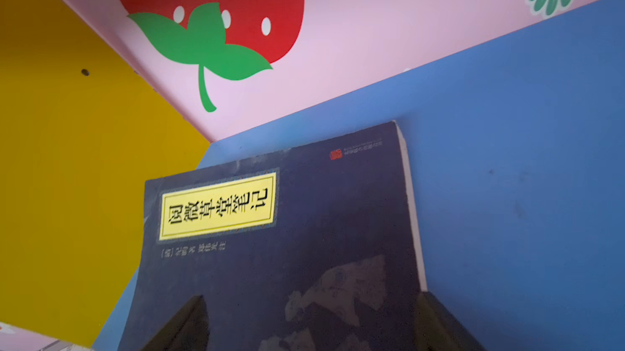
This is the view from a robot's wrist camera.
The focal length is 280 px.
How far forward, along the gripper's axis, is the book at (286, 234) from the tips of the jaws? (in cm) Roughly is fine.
6 centimeters

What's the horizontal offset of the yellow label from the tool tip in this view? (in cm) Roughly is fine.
left by 5 centimeters

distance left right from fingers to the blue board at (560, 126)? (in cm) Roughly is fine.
right by 12 centimeters

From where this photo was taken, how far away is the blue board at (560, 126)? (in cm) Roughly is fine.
13 centimeters

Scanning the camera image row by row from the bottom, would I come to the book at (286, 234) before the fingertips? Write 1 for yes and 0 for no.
0

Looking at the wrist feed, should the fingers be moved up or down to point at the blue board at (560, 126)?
up

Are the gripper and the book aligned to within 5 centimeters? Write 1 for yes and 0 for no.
1

